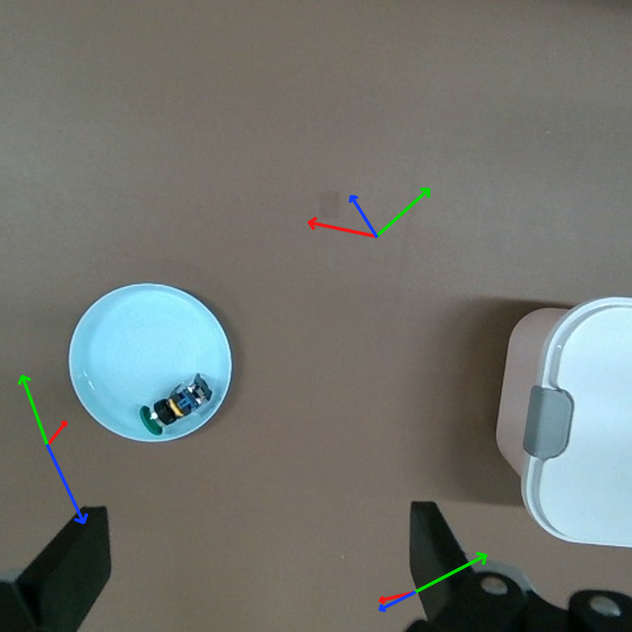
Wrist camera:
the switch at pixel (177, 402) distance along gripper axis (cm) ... 40
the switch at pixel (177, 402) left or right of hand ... left
